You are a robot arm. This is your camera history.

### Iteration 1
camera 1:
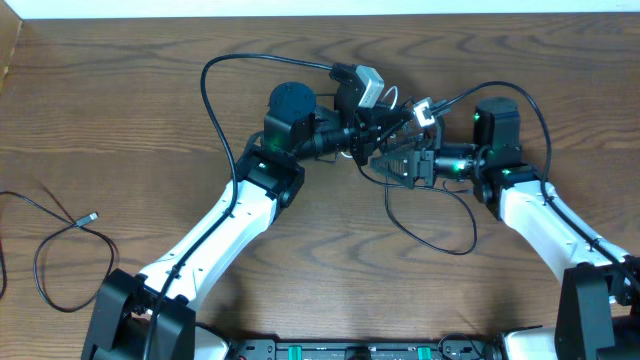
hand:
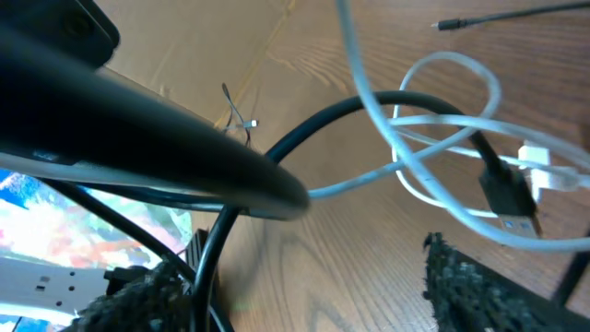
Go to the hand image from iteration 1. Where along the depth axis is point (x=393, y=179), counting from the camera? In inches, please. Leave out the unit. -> 12.1
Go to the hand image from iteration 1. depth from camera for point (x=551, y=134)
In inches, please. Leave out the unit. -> 8.4

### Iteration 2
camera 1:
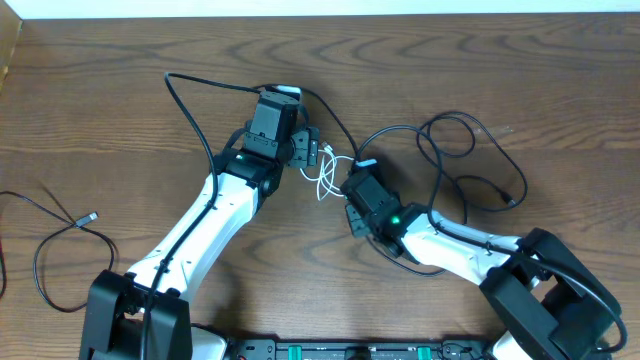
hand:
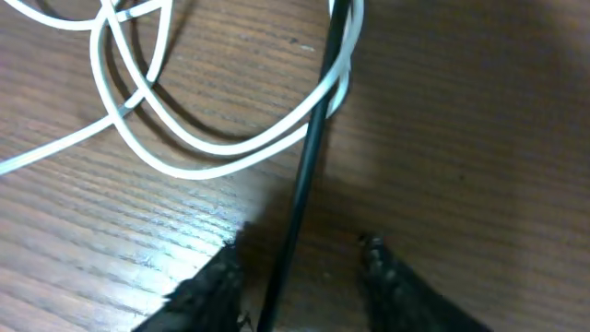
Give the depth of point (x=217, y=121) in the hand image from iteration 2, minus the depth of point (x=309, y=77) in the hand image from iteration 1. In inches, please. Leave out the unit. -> -18.0
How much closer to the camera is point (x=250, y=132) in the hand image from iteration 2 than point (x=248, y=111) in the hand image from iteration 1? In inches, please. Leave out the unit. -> 25.4
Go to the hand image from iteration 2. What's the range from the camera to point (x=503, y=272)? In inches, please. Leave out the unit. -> 3.8
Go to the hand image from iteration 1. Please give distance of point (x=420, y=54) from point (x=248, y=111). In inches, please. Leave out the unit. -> 18.7
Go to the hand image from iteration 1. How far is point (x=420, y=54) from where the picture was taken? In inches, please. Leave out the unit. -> 13.8
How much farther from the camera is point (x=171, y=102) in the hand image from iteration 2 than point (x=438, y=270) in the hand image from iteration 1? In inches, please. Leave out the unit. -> 0.9
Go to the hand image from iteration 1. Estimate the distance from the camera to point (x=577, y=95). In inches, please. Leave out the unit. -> 8.3
